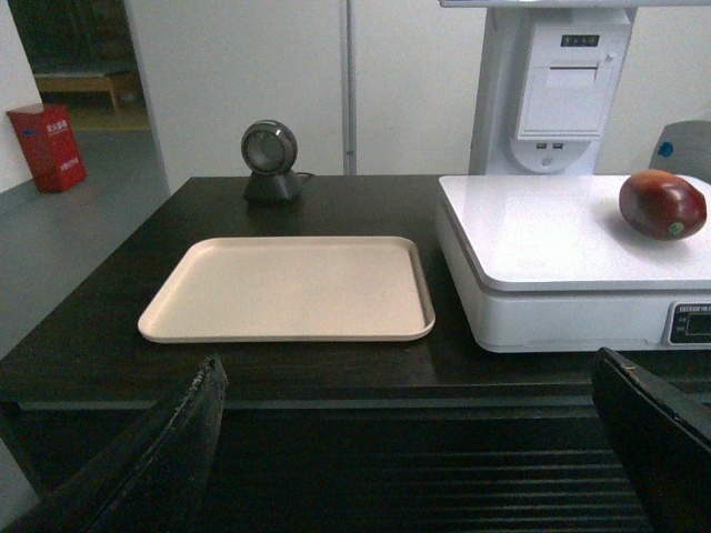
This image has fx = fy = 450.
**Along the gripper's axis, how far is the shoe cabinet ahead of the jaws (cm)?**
can't see any shoe cabinet

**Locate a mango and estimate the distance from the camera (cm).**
663,204, 39.9 cm

